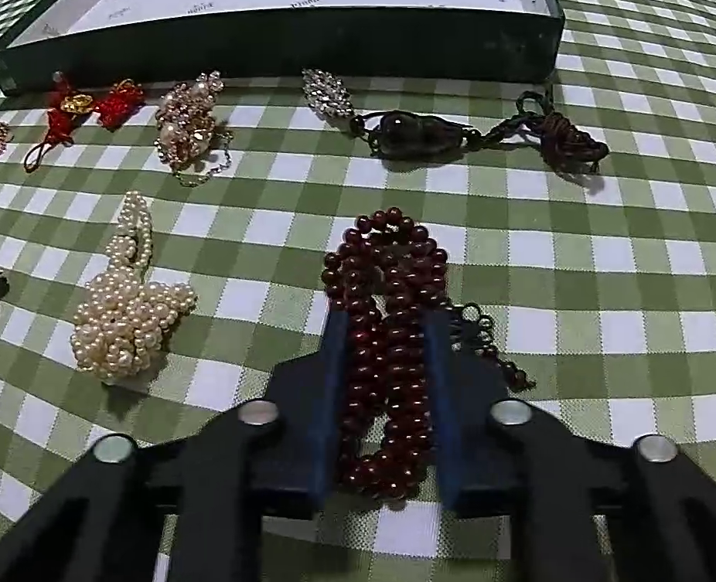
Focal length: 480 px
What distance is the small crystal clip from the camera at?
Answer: 0.182 m
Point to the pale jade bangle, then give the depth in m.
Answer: I can't see the pale jade bangle here.
